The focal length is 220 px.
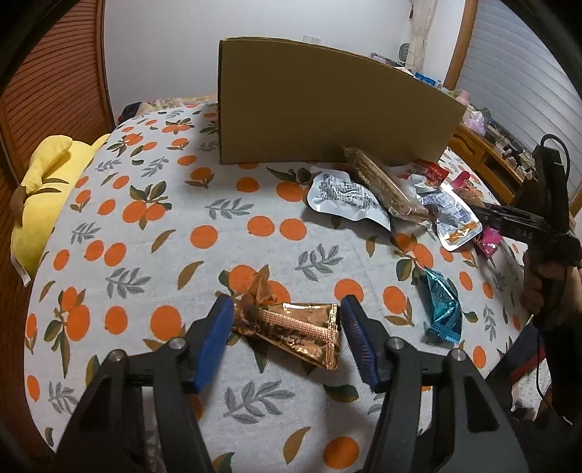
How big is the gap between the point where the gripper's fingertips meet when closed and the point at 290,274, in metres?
0.020

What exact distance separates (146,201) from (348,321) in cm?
18.3

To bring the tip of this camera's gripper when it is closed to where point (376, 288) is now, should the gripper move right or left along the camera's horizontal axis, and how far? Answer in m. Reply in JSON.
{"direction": "right", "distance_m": 0.062}

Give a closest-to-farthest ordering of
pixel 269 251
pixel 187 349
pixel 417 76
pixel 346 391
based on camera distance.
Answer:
1. pixel 187 349
2. pixel 346 391
3. pixel 269 251
4. pixel 417 76

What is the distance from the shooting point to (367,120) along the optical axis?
0.198 m

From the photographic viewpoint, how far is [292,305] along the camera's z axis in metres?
0.115

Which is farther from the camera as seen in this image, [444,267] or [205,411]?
[444,267]

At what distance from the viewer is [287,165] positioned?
0.222 metres

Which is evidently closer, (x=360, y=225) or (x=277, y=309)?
(x=277, y=309)

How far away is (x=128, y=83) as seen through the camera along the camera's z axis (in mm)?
1191

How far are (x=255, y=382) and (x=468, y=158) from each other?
1561mm

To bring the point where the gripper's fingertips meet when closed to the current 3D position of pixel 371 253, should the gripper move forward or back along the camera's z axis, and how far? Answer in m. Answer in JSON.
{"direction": "forward", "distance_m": 0.036}

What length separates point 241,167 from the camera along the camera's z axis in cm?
20.9

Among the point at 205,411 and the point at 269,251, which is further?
the point at 269,251

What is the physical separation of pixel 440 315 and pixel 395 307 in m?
0.035

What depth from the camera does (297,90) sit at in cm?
15.9

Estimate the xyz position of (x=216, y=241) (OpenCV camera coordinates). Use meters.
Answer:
(-0.051, 0.000, 0.153)

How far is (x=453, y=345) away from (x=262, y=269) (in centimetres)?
15.9

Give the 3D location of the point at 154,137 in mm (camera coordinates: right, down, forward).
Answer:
(-180, -139, 236)

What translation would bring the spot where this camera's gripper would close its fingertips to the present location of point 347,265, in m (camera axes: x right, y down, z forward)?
(0.042, -0.018, 0.026)

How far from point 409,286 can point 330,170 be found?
125 mm

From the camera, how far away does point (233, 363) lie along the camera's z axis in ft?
0.346

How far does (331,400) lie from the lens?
99 mm

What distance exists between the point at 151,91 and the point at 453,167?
7.193 ft

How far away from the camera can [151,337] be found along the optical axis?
0.103 meters

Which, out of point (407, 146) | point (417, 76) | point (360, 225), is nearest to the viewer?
point (360, 225)

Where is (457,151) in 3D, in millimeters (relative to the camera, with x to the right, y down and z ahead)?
(1093, -585, 1057)
